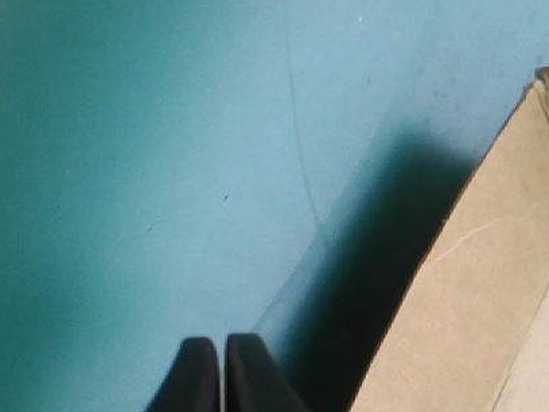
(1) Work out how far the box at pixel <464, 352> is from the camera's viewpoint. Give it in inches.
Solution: 12.2
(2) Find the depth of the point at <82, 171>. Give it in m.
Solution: 0.263
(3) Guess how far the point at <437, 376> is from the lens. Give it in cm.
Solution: 29.1
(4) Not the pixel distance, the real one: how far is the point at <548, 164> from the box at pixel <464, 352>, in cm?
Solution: 9.3
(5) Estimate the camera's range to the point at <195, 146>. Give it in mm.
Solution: 279
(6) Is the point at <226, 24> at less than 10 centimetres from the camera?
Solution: no
